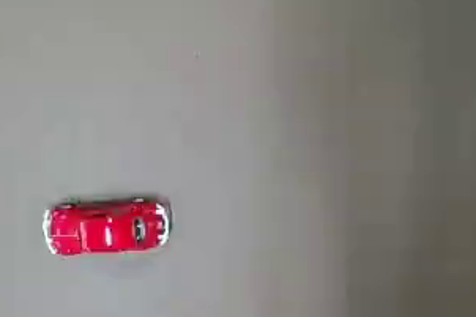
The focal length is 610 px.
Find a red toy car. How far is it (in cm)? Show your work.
Position in the image: (104, 226)
Opposite edges: (44, 231), (168, 222)
Span in the image = sqrt((168 - 44)^2 + (231 - 222)^2) = 124 px
Actual span ≈ 11.7 cm
Depth = focal length * actual span / span in the image = 610 * 11.7 / 124 = 57.6 cm
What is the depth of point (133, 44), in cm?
55.6
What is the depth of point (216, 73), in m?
0.560
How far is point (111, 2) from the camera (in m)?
0.549
